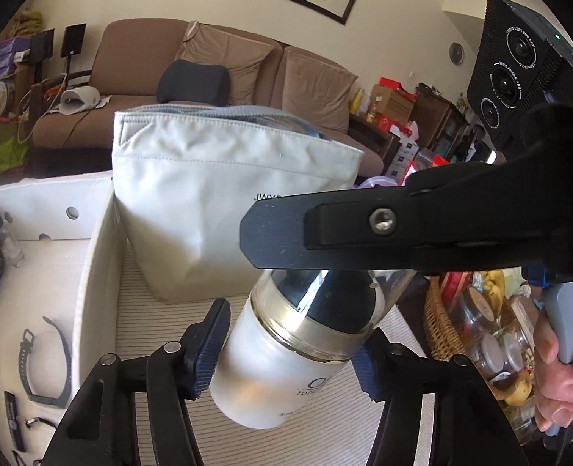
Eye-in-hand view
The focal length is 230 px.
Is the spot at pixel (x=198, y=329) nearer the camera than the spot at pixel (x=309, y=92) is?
yes
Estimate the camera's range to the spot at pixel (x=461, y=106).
192.0 centimetres
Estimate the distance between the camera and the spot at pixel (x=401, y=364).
6.6 centimetres
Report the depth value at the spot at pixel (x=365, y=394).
23.1 centimetres
